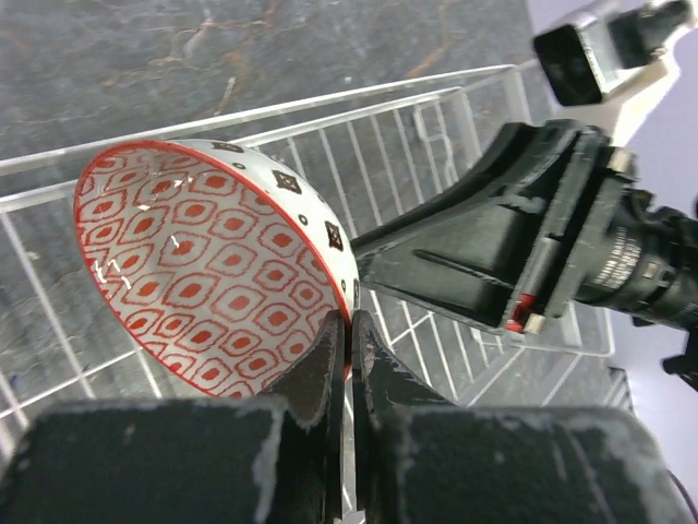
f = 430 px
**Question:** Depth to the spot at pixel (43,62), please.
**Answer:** approximately 23.0 centimeters

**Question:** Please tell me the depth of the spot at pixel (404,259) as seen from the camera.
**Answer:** approximately 20.2 centimeters

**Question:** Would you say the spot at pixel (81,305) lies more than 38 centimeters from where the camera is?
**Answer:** no

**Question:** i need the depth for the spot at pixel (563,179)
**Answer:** approximately 18.4 centimeters

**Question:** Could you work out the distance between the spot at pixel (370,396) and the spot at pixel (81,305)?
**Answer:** approximately 22.5 centimeters

